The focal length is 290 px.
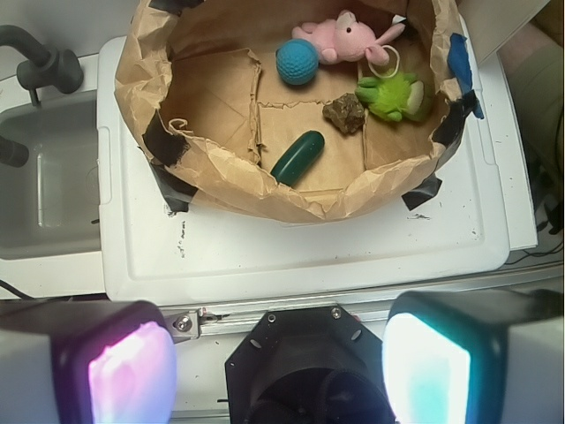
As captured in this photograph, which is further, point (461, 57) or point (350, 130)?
point (350, 130)

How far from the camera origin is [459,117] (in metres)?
0.168

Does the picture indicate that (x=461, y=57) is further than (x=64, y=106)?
No

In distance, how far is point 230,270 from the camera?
0.931 feet

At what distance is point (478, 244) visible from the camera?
0.275m

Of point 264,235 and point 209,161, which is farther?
point 264,235

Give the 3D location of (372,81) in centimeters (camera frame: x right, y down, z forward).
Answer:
(9.6, -12.4, 26.4)

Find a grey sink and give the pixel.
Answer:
[44, 195]

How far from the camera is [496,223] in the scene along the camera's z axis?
276 millimetres

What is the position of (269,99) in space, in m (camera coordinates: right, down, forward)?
(0.001, -0.119, 0.294)

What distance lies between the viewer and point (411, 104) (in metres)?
0.263

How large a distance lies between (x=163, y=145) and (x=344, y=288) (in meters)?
0.204

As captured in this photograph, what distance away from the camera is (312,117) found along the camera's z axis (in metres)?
0.290

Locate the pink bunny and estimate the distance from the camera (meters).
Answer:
(343, 40), 0.257 meters

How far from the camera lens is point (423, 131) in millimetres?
284

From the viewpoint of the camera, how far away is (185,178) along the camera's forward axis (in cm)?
18.5

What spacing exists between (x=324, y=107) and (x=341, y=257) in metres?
0.146

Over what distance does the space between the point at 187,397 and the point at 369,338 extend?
184 millimetres

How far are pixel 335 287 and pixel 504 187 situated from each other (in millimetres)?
204
